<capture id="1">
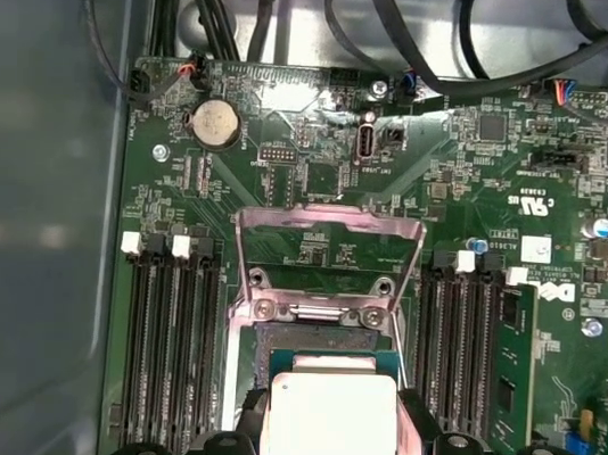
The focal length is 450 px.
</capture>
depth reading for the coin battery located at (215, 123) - 0.195 meters
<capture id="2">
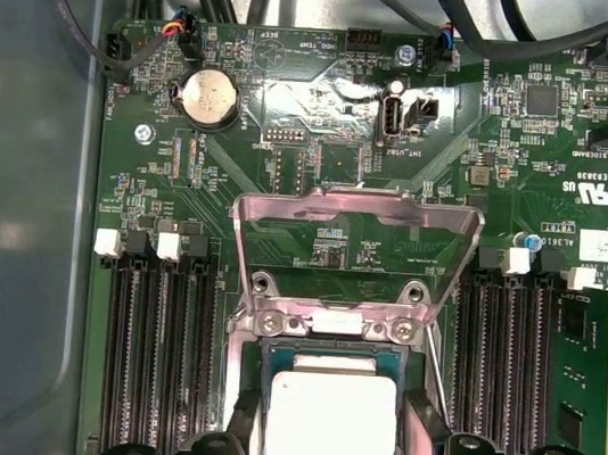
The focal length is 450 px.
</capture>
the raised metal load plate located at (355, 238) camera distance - 0.165 meters
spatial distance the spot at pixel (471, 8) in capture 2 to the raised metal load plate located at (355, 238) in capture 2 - 0.108 meters
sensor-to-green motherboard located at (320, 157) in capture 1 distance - 0.200 meters
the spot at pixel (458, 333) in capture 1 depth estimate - 0.194 meters
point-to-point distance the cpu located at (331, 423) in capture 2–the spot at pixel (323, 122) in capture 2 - 0.106 meters
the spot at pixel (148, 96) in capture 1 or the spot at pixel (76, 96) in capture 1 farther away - The spot at pixel (148, 96) in capture 1
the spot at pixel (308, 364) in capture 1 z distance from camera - 0.158 meters
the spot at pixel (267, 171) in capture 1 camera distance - 0.200 meters
